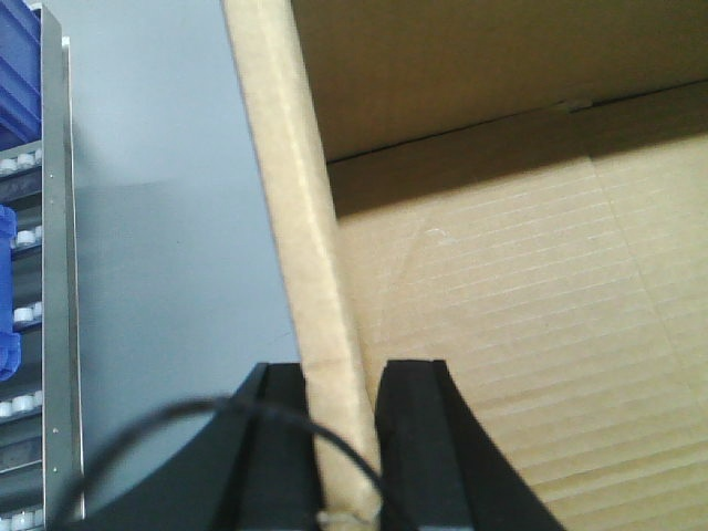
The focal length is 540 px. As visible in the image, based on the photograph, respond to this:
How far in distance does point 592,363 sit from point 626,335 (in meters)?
0.02

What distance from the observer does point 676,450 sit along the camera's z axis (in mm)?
271

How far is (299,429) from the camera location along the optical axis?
90mm

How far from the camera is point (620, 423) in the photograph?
0.905 feet

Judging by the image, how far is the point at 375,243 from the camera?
1.013 ft

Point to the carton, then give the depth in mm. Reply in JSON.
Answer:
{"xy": [521, 331], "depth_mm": 291}

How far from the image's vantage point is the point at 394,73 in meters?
0.25

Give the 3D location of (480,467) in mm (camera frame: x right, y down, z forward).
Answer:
(19, 32, 77)

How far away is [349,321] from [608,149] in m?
0.25

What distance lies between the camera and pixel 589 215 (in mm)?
312

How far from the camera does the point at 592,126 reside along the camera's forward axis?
0.30 metres

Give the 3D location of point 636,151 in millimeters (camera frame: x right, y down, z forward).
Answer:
(158, -49, 297)

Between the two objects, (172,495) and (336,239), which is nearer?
(172,495)

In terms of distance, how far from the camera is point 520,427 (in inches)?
10.89

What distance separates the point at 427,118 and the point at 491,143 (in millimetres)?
44

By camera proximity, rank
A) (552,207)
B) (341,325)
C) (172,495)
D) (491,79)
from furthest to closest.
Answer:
1. (552,207)
2. (491,79)
3. (341,325)
4. (172,495)

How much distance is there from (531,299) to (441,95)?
0.12 m

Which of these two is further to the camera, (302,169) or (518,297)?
(518,297)
